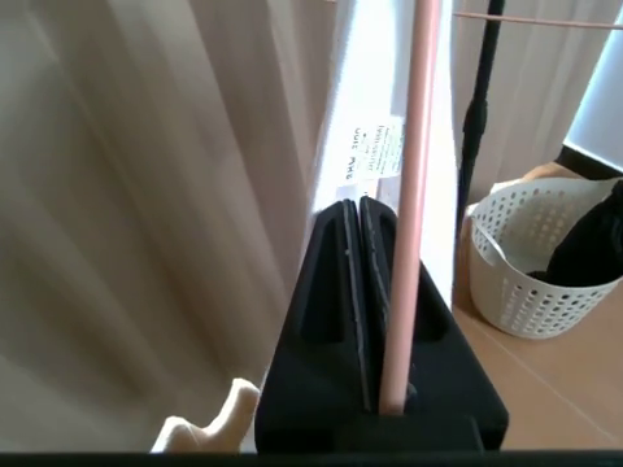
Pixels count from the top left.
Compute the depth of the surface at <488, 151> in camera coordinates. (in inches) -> The depth is 51.1 in.
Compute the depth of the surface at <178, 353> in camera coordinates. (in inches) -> The depth is 39.7 in.
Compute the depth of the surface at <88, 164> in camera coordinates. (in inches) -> The depth is 24.4 in.
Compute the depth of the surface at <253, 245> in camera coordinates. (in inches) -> The depth is 37.0 in.
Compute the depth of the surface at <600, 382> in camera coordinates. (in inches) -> The depth is 44.1 in.
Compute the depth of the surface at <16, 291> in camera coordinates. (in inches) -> The depth is 26.0 in.
